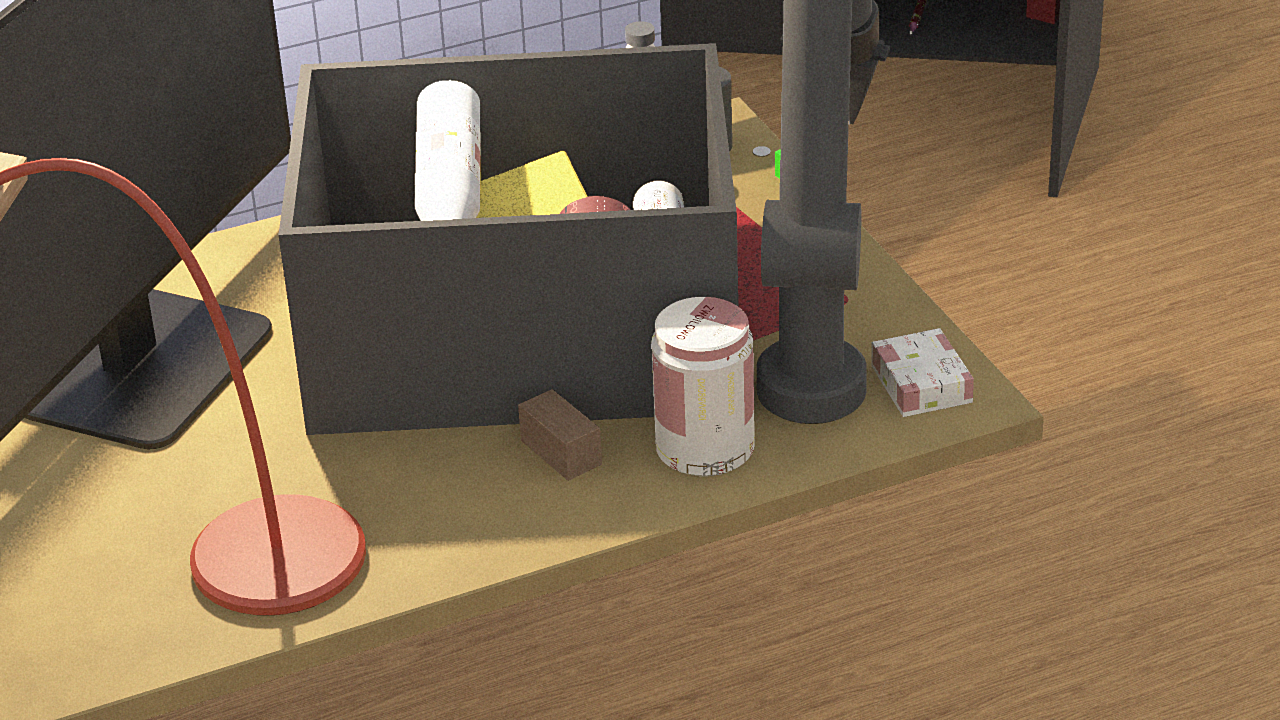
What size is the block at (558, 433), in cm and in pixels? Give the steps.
Actual size ~ 8.9 cm
Edge pixels: (523, 402), (597, 466)
Size in pixels = sqrt((597 - 523)**2 + (466 - 402)**2) = 98 px
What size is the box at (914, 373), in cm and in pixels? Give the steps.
Actual size ~ 7.7 cm
Edge pixels: (880, 380), (963, 364)
Size in pixels = sqrt((963 - 880)**2 + (380 - 364)**2) = 85 px
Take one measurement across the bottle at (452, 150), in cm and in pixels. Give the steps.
Actual size ~ 5.8 cm
Edge pixels: (416, 150), (479, 150)
Size in pixels = 479 - 416 = 63 px
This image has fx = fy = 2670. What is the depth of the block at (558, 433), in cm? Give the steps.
Depth = focal length * actual size / size in pixels = 2670 * 8.9 / 98 = 242.5 cm
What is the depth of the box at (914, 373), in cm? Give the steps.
Depth = focal length * actual size / size in pixels = 2670 * 7.7 / 85 = 241.9 cm
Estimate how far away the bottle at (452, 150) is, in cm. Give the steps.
Depth = focal length * actual size / size in pixels = 2670 * 5.8 / 63 = 245.8 cm
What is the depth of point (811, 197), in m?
2.34
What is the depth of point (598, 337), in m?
2.40
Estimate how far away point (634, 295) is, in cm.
237.7
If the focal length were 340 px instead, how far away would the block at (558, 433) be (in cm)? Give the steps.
Depth = focal length * actual size / size in pixels = 340 * 8.9 / 98 = 30.9 cm
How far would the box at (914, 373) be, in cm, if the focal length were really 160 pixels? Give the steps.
Depth = focal length * actual size / size in pixels = 160 * 7.7 / 85 = 14.5 cm
